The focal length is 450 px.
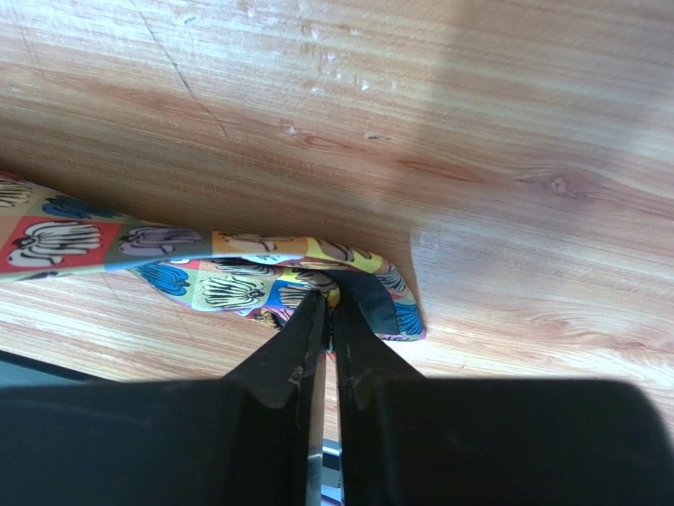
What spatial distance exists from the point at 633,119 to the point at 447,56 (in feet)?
0.11

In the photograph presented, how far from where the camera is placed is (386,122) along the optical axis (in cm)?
9.3

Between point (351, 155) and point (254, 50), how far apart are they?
0.03m

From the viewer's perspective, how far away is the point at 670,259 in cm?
10.4

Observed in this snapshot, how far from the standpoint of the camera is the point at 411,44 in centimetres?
7.9

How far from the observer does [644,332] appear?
0.419 feet

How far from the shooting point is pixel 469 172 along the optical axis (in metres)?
0.10

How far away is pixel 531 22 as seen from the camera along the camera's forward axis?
0.07 meters

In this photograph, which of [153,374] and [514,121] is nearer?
[514,121]

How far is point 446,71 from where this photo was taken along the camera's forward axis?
8.1 centimetres

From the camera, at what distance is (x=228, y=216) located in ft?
0.43

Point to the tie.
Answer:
(48,238)

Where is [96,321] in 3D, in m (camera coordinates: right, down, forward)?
(-0.123, 0.035, 0.230)

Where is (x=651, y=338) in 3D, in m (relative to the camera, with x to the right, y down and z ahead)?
(0.090, 0.024, 0.130)

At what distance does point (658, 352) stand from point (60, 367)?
0.36m

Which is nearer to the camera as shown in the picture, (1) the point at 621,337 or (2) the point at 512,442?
(2) the point at 512,442

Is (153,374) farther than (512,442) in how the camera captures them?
Yes

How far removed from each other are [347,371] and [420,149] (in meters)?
0.05
